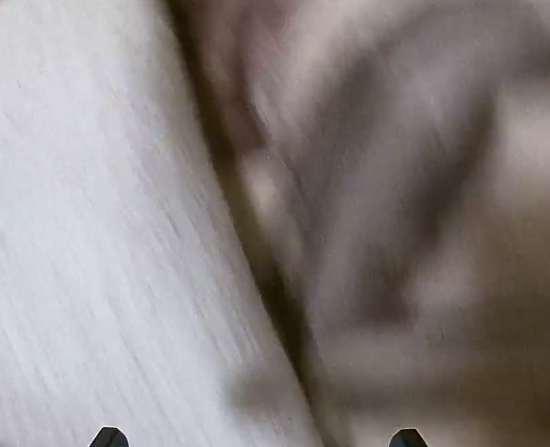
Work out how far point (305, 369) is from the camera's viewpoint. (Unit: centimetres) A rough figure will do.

Its depth is about 17 cm.

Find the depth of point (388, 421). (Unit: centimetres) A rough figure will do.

Its depth is about 16 cm.

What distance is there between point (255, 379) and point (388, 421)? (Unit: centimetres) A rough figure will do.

About 6 cm.

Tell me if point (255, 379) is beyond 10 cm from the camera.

Yes

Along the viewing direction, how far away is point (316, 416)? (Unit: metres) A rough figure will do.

I'd say 0.17 m.

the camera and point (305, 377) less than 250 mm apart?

Yes

